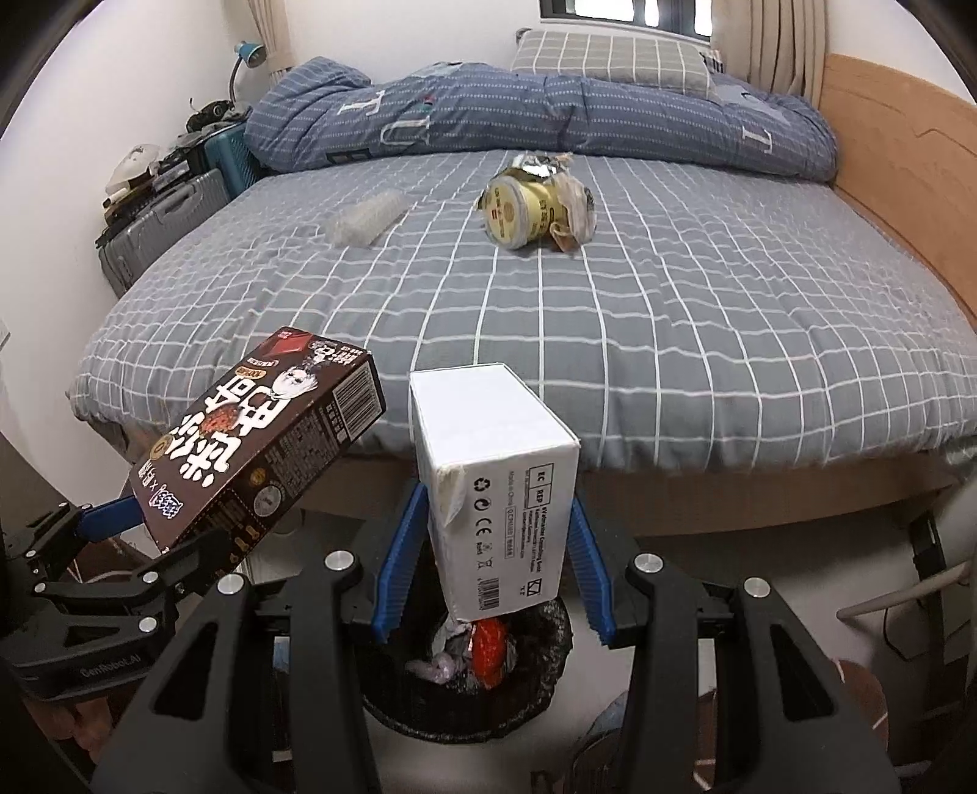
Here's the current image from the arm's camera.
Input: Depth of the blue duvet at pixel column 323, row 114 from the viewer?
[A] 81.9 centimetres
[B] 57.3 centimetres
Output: A
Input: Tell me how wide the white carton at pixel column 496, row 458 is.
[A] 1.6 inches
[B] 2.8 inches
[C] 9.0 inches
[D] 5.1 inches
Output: A
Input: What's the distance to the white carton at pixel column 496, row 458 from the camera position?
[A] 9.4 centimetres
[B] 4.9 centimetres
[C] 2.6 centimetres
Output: A
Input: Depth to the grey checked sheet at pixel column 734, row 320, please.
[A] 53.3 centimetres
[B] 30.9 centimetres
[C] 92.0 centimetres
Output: B
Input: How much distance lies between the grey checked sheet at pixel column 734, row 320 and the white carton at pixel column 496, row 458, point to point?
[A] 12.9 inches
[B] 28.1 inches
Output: A
